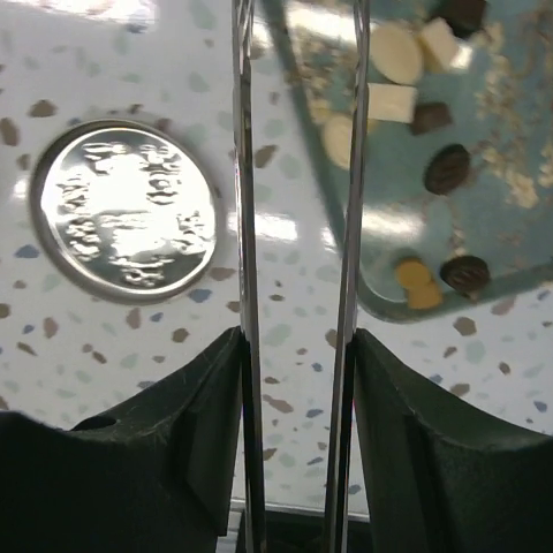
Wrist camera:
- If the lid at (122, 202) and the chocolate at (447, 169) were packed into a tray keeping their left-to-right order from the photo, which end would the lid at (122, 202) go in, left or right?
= left
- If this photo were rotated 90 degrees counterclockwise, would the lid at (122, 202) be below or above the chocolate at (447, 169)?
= below
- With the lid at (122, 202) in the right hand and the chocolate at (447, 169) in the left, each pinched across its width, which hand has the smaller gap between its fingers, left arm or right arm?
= left arm
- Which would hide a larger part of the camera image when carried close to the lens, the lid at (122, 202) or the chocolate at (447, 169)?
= the lid
